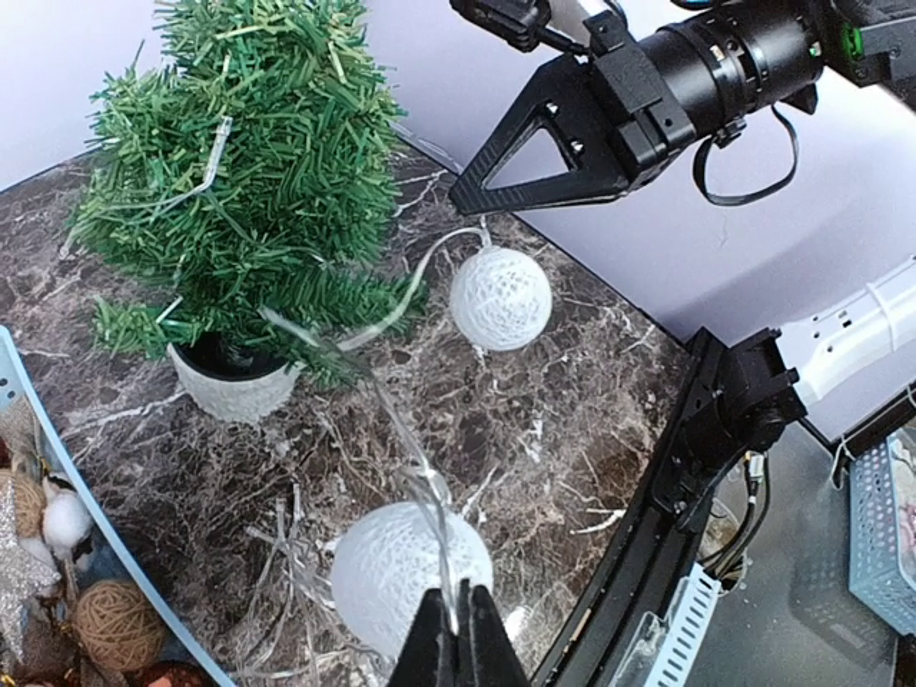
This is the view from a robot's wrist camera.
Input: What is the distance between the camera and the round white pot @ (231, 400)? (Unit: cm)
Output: Estimated at 31.0 centimeters.
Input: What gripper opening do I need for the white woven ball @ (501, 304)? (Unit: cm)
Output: Roughly 5.0 centimeters.
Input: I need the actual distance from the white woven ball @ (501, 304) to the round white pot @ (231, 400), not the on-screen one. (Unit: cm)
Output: Straight line: 19.6 centimeters.
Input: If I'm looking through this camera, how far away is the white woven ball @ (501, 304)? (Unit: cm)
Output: Its depth is about 23.7 centimeters.
